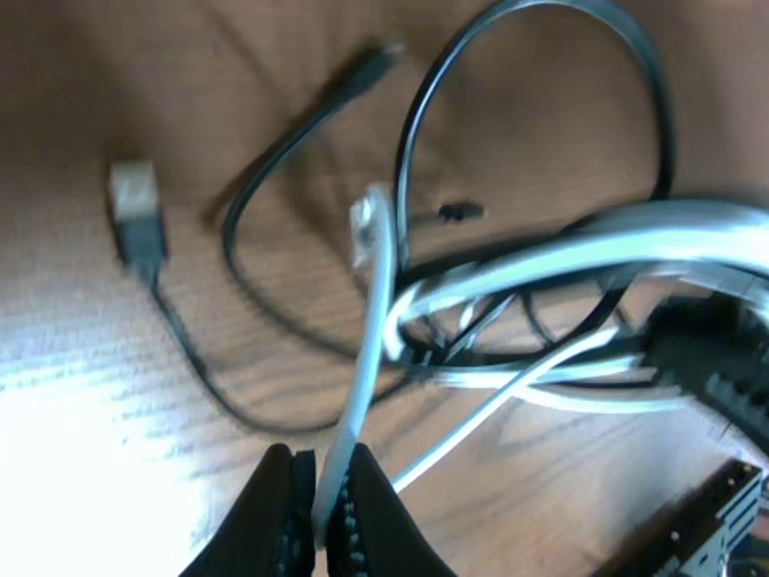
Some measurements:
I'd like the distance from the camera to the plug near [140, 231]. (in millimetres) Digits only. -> 156
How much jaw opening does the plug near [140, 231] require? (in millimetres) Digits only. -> 14
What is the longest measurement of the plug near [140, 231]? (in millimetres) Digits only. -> 36
